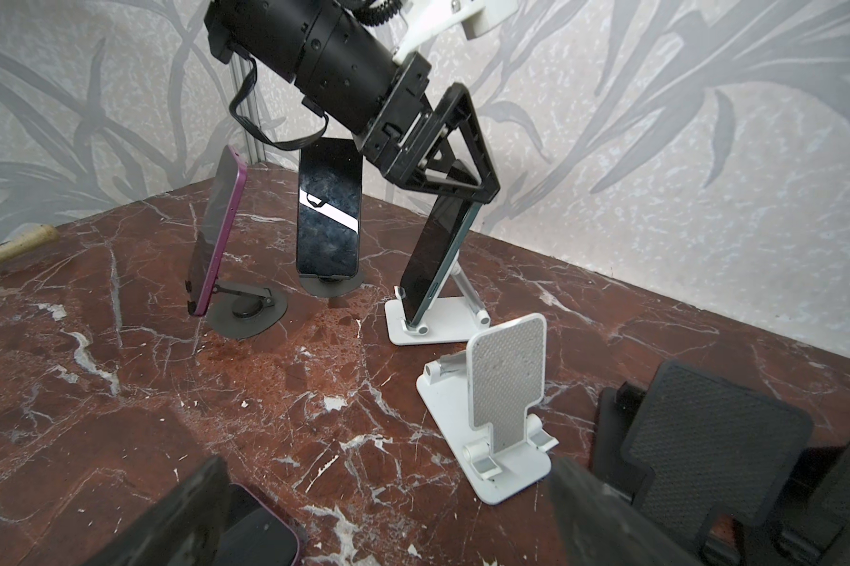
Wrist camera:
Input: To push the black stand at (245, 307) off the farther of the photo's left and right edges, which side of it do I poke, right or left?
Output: Left.
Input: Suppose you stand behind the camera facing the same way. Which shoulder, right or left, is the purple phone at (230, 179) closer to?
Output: Left.
